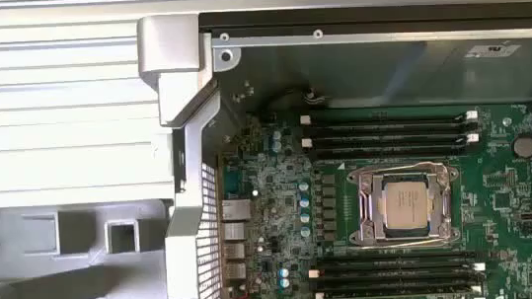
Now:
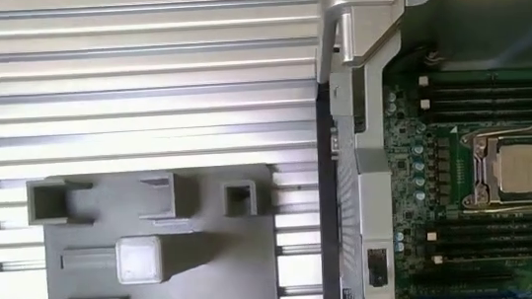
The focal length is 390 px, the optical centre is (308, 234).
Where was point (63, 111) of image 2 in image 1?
out of view
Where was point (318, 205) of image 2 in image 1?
hidden
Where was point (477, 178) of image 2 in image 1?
[363, 214]
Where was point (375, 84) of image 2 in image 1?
[195, 144]
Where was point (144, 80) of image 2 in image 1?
[43, 116]
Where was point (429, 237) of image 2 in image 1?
[311, 274]
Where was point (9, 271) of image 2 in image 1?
out of view
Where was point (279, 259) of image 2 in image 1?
hidden
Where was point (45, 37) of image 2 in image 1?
out of view
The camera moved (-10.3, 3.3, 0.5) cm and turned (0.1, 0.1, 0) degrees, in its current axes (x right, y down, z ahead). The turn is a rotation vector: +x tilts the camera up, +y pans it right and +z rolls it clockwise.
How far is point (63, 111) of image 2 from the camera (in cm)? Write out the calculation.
In image 1: out of view, so can't triangulate
Estimated depth ≈ 37.4 cm
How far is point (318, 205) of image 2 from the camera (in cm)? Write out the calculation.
In image 1: hidden, so can't triangulate
Estimated depth ≈ 37.4 cm
